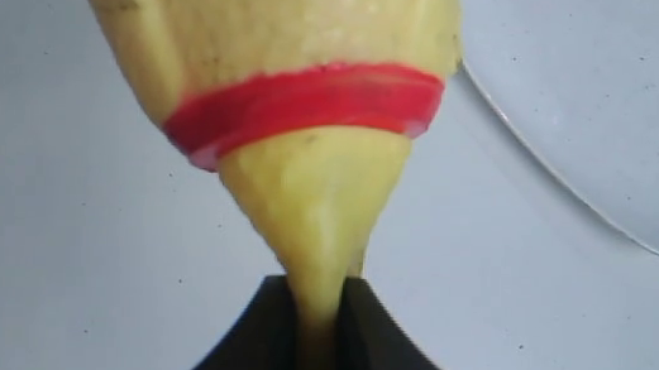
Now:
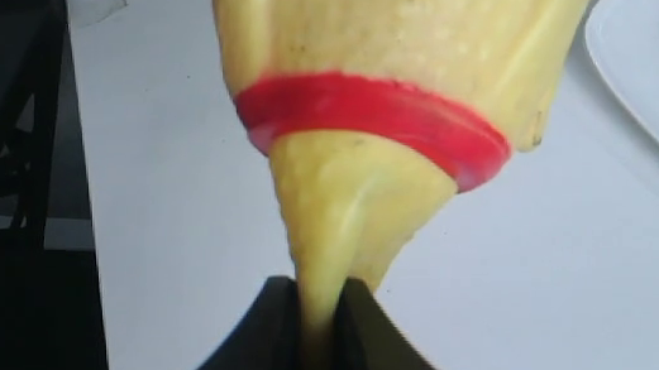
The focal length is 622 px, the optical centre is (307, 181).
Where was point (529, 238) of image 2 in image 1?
hidden
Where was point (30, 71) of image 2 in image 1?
out of view
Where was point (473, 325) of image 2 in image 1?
hidden
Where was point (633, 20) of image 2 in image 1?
out of view
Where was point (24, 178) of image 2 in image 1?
out of view
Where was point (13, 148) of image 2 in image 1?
out of view
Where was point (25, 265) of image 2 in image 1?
out of view
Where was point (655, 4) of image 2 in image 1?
out of view
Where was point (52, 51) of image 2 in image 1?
out of view
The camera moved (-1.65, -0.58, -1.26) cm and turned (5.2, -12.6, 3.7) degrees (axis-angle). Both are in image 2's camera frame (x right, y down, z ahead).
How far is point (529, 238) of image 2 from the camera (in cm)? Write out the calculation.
In image 1: hidden, so can't triangulate
Estimated depth ≈ 35.7 cm
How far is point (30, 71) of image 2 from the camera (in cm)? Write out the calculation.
In image 1: out of view, so can't triangulate
Estimated depth ≈ 45.5 cm
